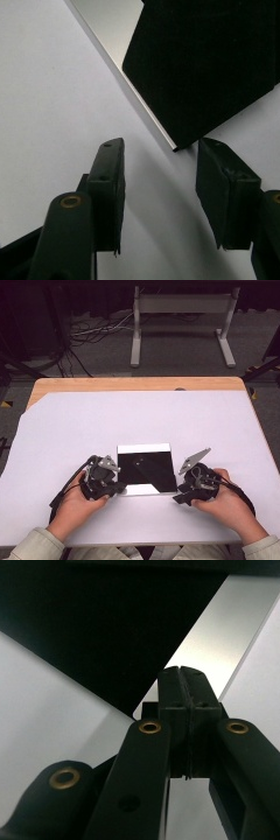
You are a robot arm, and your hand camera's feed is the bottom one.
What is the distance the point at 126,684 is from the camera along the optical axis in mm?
118

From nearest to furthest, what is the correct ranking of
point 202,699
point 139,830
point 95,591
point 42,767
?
point 139,830 < point 202,699 < point 42,767 < point 95,591

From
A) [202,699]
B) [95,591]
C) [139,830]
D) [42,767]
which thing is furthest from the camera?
[95,591]

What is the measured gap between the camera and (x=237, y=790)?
0.196ft

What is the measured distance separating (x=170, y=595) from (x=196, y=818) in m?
0.110

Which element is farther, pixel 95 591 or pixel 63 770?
pixel 95 591

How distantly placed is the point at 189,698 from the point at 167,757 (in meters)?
0.026

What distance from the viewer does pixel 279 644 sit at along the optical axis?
134 millimetres

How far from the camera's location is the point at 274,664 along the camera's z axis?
0.131m

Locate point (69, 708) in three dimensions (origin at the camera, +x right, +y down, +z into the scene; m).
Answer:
(-0.031, 0.004, 0.114)

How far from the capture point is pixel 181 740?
0.080 meters

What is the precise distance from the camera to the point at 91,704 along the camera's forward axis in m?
0.115

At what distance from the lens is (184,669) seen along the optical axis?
0.103 m

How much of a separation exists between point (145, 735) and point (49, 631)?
0.256 feet

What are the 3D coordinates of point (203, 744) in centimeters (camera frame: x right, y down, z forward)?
(2.0, 1.4, 7.9)

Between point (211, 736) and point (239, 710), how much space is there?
5.2 centimetres

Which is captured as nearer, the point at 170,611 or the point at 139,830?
the point at 139,830

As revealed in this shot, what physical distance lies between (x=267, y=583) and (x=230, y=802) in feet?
0.439

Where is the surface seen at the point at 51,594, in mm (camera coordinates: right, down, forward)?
(-42, -51, 126)

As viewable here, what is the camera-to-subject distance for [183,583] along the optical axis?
136 mm

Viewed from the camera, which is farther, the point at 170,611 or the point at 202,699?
the point at 170,611

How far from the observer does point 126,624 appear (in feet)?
0.412

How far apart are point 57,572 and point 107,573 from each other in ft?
0.081
